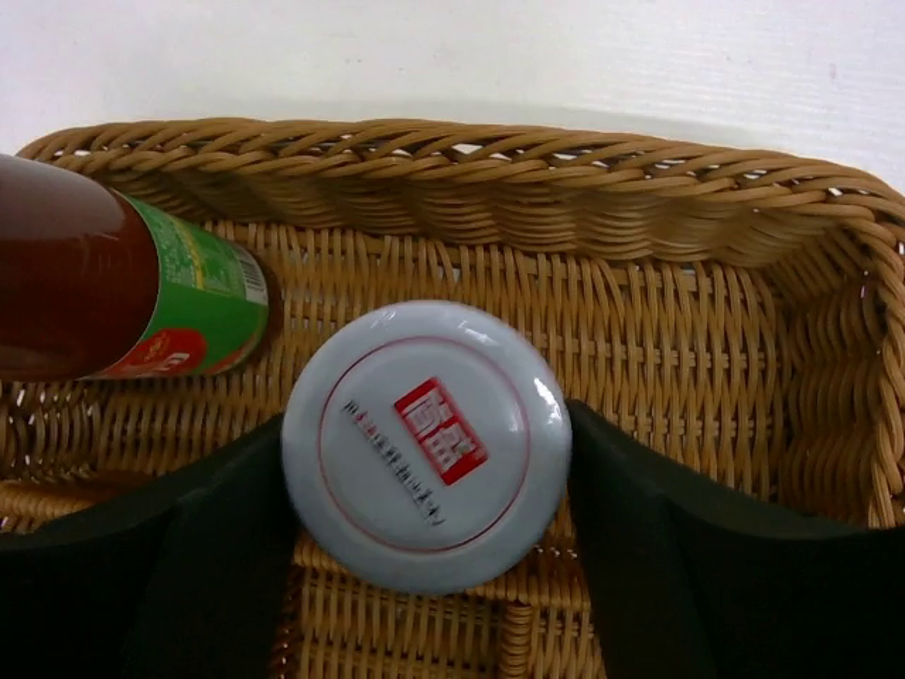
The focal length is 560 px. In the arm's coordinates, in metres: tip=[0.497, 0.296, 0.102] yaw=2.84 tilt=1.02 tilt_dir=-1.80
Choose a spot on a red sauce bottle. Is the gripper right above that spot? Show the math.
Red sauce bottle: at (118, 289)
Spot straight below the gripper: (436, 416)
Error right in the image ≈ -0.068 m
Error up in the image ≈ 0.030 m
Image right, in the arm's axes = (cos(yaw), sin(yaw)) = (cos(2.84), sin(2.84)) = (-0.955, 0.297)
Image up, in the arm's axes = (-sin(yaw), cos(yaw)) = (-0.297, -0.955)
Move = error right × image right + error up × image up = -0.068 × (-0.955, 0.297) + 0.030 × (-0.297, -0.955) = (0.056, -0.049) m
New position = tip + move = (0.497, 0.296) + (0.056, -0.049) = (0.553, 0.247) m
Distance to move = √(0.056² + (-0.049)²) = 0.074 m
Lined up (within 0.02 m)? 0.074 ≥ 0.02, so no
